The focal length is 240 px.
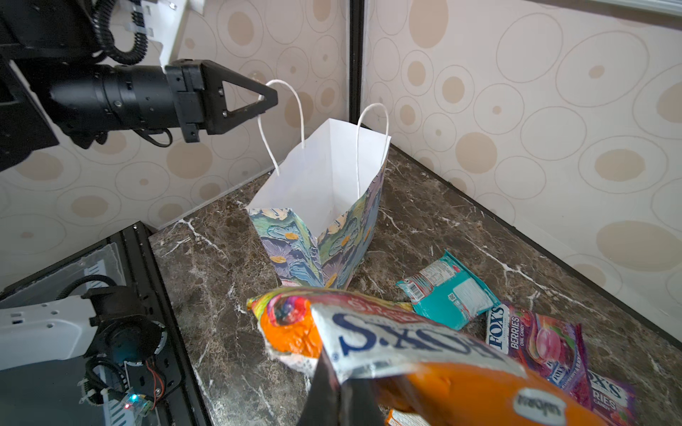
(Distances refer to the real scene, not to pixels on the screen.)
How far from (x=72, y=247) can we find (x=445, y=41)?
0.97m

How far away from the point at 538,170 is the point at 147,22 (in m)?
0.69

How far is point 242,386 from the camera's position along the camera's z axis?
16.18 inches

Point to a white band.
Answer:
(387, 343)

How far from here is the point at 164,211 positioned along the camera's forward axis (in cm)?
65.1

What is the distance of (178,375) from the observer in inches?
16.27

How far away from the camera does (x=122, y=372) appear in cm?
42.5

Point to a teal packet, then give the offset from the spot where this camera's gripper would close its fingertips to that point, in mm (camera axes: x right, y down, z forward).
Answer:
(448, 291), offset (211, 96, 370)

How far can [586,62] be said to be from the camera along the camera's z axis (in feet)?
1.27

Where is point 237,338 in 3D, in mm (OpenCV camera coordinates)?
(-199, 229, 456)

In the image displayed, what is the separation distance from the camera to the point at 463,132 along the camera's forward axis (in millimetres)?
612

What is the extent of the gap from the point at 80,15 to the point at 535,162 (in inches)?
28.12

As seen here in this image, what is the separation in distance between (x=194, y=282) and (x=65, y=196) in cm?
30.9

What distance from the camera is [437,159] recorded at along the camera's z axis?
0.71 meters

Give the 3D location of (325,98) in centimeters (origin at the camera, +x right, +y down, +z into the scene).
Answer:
(-4.9, -34.8, 78.9)

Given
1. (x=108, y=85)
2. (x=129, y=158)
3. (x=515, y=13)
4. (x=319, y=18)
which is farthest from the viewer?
(x=319, y=18)

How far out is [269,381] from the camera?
1.361ft

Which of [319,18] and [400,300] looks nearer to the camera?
[400,300]

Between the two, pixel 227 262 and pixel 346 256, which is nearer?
pixel 346 256
